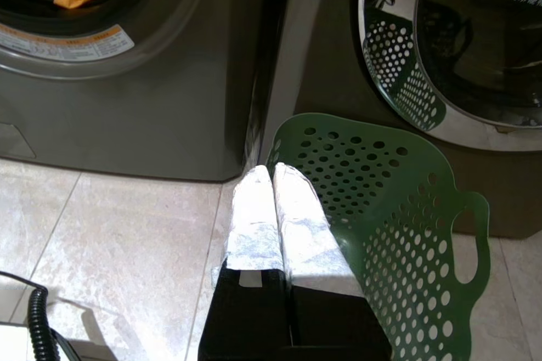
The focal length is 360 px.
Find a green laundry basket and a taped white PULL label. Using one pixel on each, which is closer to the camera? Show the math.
Green laundry basket: at (379, 173), depth: about 63.8 cm
Taped white PULL label: at (91, 48), depth: about 57.3 cm
Compare the depths: 57.3 < 63.8
Answer: taped white PULL label
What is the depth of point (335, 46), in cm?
47.9
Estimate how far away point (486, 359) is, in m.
0.681
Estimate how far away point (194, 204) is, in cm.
80.5
